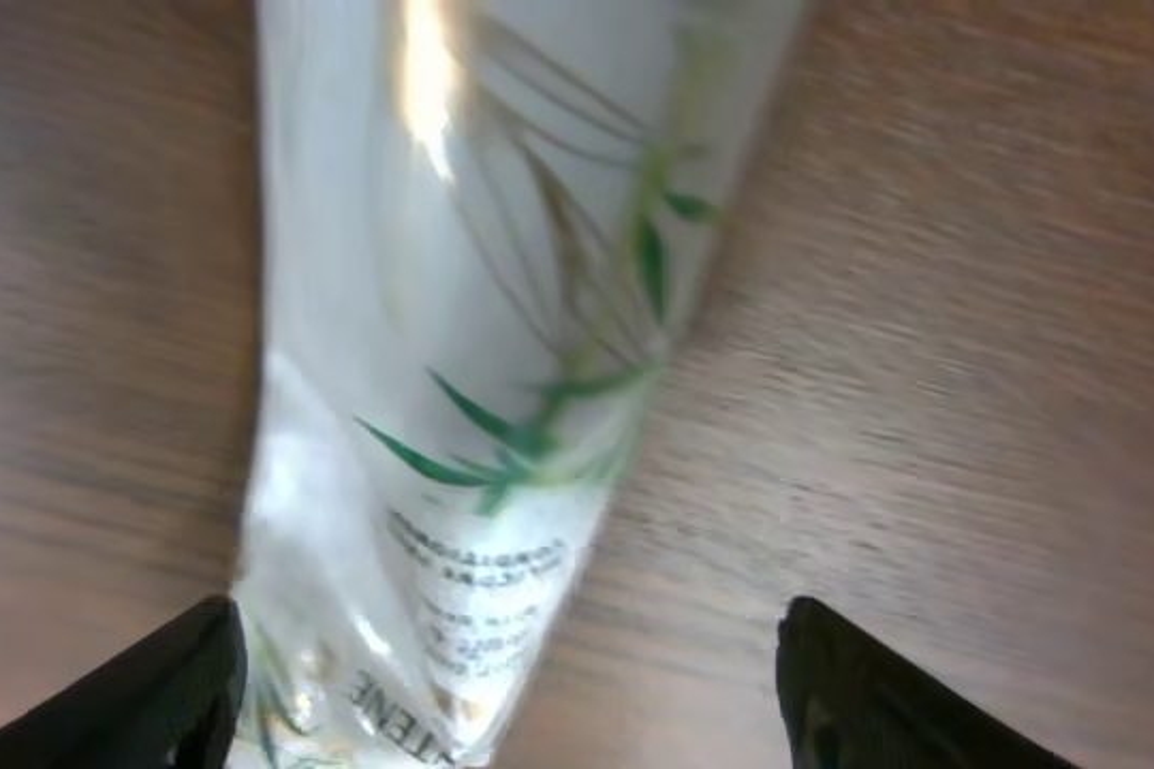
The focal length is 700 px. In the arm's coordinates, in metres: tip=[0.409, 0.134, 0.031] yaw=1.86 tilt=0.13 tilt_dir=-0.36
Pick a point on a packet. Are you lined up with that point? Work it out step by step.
Packet: at (509, 137)
Where the gripper would land: (513, 509)
Error right in the picture ≈ -0.001 m
Error up in the picture ≈ 0.060 m
Picture right, in the arm's axes = (cos(yaw), sin(yaw)) = (cos(1.86), sin(1.86)) = (-0.285, 0.958)
Picture up, in the arm's axes = (-sin(yaw), cos(yaw)) = (-0.958, -0.285)
Move = error right × picture right + error up × picture up = -0.001 × (-0.285, 0.958) + 0.060 × (-0.958, -0.285) = (-0.057, -0.018) m
Target = tip + move = (0.409, 0.134) + (-0.057, -0.018) = (0.352, 0.116) m
Distance to move = √((-0.057)² + (-0.018)²) = 0.060 m
Lined up (within 0.02 m)? 0.060 ≥ 0.02, so no
